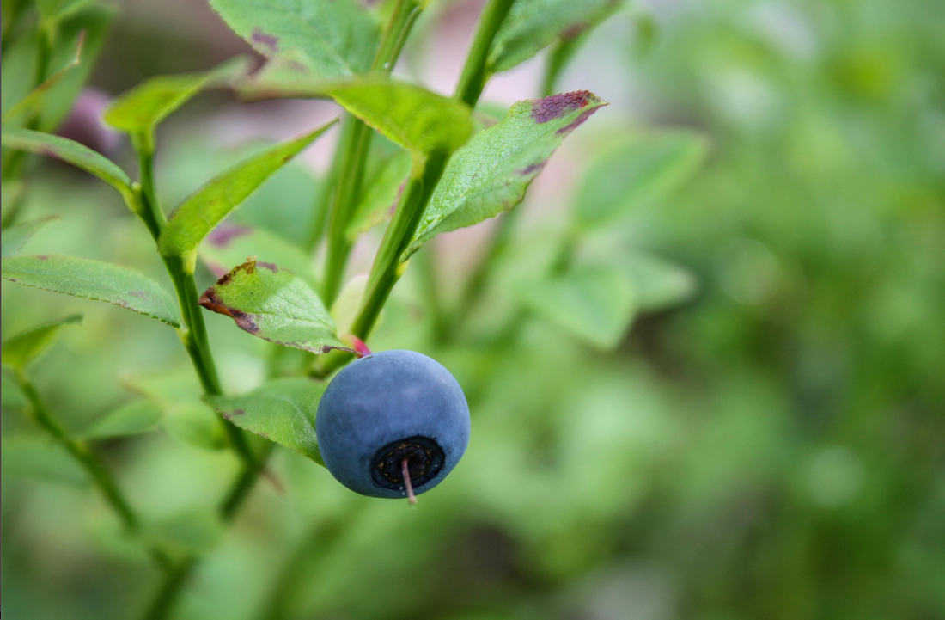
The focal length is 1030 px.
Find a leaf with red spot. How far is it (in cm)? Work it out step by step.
Pixel: (501, 162)
Opposite edges: (400, 260), (586, 91)
Size in the image = √((586 - 400)² + (260 - 91)²) = 251 px
True size ≈ 1.3 cm
Distance from the camera = focal length · true size / size in the image = 1030 · 1.3 / 251 = 5.3 cm
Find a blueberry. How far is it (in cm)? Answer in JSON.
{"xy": [393, 424], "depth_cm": 5.3}
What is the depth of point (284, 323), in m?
0.055
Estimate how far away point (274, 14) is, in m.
0.061
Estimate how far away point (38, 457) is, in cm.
7.9
